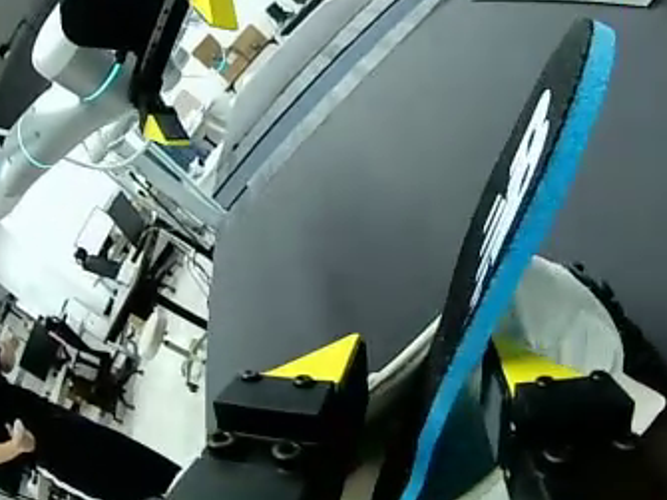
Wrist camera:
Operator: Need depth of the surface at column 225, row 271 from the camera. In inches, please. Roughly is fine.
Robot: 29 inches from the camera.
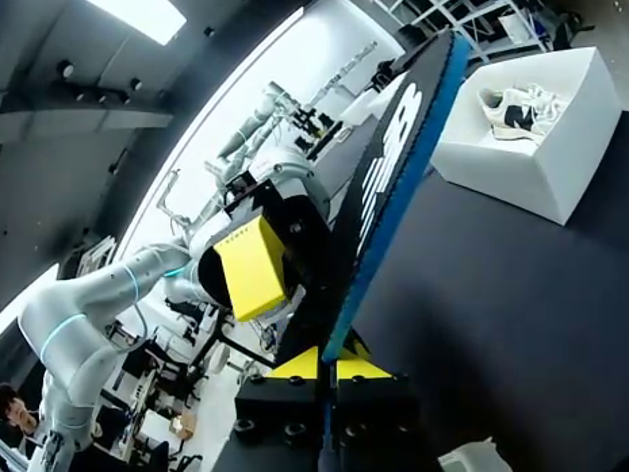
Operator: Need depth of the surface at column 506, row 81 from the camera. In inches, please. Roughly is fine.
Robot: 19 inches from the camera.
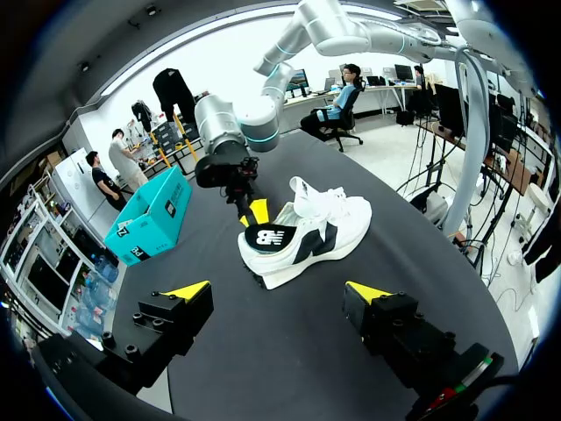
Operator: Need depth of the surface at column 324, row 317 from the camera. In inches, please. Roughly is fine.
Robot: 11 inches from the camera.
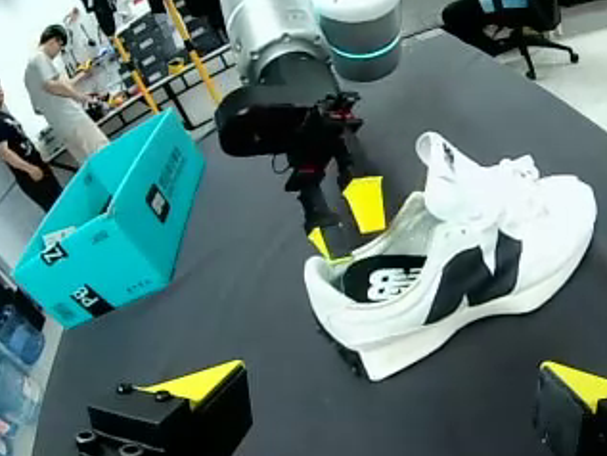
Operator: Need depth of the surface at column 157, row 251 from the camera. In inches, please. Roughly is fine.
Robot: 24 inches from the camera.
